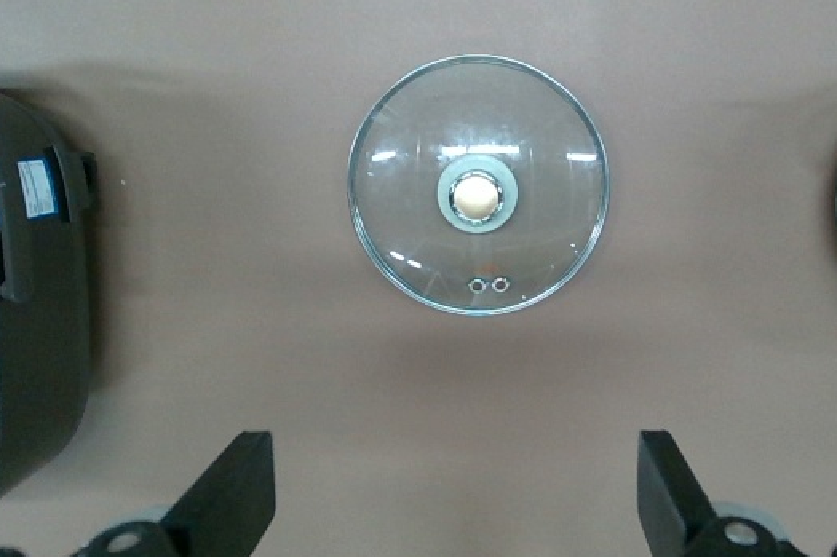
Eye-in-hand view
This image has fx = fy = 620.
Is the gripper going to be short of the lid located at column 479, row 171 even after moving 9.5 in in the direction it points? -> yes
